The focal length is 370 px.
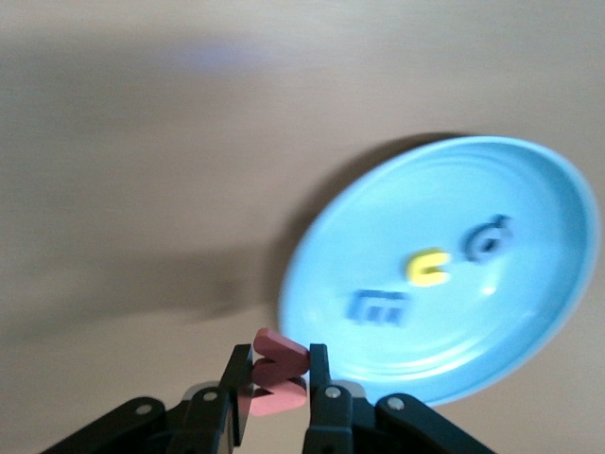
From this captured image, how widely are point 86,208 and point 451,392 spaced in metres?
0.27

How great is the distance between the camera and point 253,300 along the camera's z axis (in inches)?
8.88

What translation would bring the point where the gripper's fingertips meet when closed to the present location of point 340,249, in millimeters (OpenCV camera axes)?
(32, -48, 49)

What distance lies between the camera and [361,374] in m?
0.26

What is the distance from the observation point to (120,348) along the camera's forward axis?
22.4 cm

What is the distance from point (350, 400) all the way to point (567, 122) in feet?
0.67

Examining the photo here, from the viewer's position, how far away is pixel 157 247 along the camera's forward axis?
0.652 feet

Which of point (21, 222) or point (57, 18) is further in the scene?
point (21, 222)

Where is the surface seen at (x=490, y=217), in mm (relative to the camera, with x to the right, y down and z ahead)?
(113, -7, 223)

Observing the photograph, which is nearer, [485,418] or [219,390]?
[219,390]

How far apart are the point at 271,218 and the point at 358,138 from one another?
0.06m

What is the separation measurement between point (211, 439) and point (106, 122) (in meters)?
0.14

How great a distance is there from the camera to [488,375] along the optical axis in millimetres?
267

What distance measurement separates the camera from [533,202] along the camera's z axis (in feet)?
0.72

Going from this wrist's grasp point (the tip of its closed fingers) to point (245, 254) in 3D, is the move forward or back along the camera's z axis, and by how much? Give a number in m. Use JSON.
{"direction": "forward", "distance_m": 0.046}

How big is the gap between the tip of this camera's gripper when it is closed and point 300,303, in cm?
5.3

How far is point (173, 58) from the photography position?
160 millimetres

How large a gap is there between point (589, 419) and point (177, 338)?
1.359 feet

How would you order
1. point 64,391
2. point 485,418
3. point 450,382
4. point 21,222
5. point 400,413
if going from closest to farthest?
point 400,413 → point 21,222 → point 64,391 → point 450,382 → point 485,418

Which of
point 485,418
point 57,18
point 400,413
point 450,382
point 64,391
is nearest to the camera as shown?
point 400,413

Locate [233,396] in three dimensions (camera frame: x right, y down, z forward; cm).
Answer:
(-2.4, 5.6, 12.2)

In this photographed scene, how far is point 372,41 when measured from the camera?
172 millimetres

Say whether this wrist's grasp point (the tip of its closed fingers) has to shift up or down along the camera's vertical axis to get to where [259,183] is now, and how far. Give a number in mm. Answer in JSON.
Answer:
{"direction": "up", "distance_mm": 84}

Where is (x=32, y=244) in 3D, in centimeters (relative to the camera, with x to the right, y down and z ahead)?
(-13.9, 0.8, 18.5)

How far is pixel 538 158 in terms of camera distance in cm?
19.3

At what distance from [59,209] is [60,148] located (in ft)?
0.10

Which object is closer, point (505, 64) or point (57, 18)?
point (57, 18)
